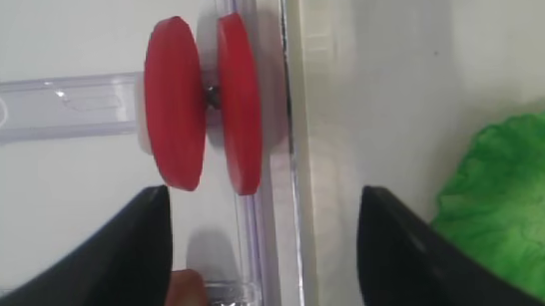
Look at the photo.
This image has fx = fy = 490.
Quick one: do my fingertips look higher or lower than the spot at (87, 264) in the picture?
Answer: higher
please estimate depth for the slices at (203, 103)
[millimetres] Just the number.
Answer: 257
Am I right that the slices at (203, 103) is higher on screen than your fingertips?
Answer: yes
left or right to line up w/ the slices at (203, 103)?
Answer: left
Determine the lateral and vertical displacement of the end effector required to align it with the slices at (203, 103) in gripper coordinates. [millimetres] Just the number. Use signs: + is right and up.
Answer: (-30, -29)
